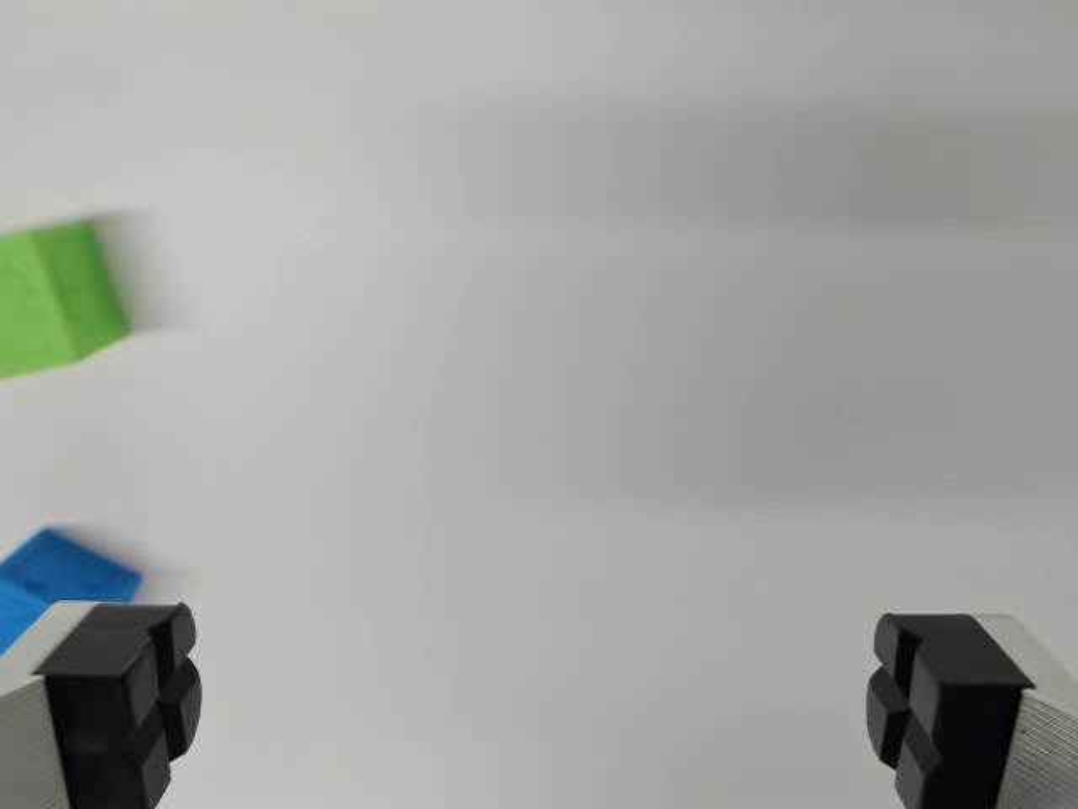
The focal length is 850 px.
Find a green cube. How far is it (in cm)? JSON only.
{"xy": [61, 312], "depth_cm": 34.6}
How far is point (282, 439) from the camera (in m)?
0.416
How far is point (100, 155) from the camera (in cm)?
37.6
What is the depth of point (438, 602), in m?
0.445
